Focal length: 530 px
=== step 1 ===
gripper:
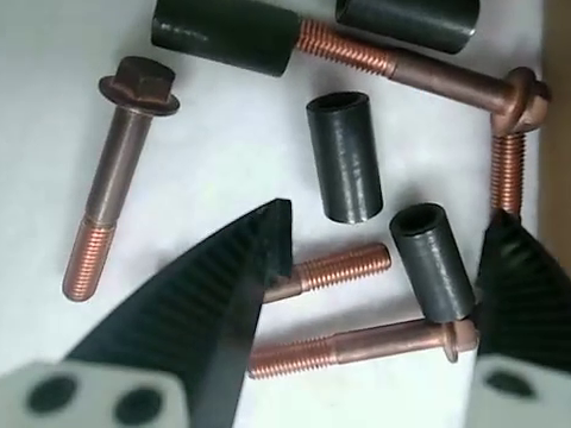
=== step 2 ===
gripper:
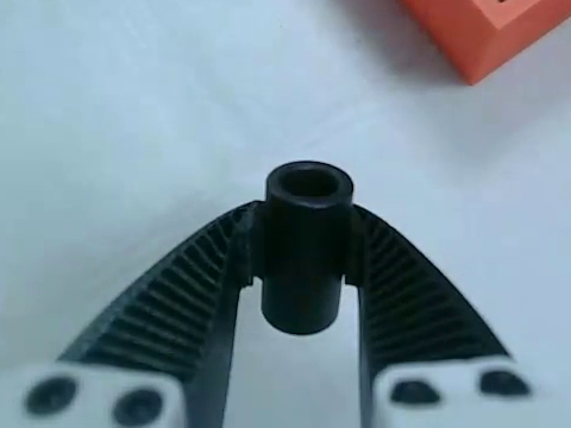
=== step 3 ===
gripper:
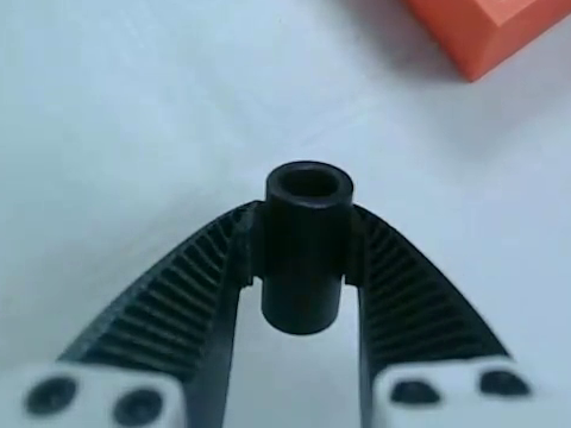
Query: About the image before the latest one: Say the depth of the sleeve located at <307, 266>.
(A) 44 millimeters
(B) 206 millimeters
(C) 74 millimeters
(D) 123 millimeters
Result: (D)
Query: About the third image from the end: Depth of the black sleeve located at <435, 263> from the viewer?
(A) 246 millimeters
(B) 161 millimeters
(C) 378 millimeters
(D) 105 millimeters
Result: (B)
